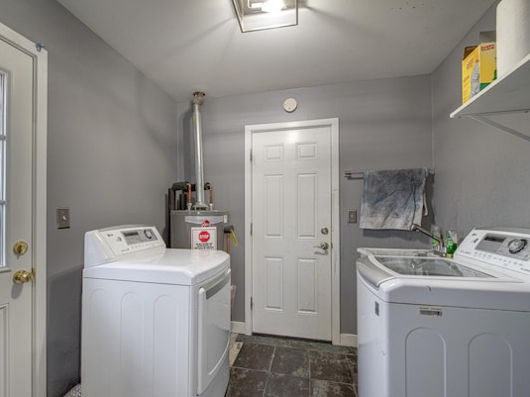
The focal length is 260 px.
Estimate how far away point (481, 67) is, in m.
1.019
